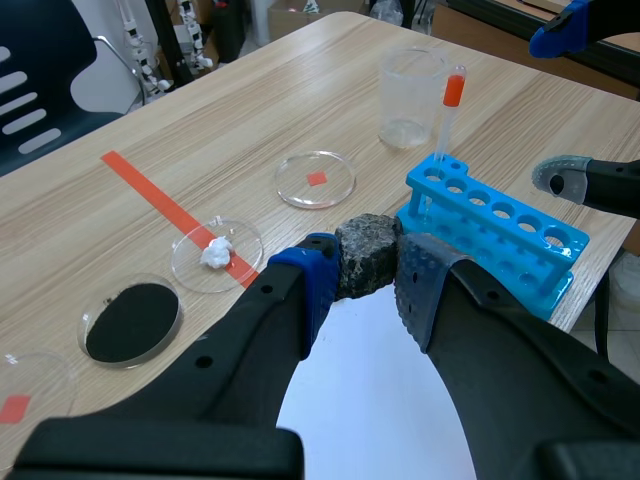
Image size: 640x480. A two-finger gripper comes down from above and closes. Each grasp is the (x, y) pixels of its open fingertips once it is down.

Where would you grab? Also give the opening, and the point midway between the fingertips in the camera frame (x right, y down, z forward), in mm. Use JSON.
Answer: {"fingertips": [[198, 251], [242, 260]], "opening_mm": 47, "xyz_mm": [-101, 8, 382]}

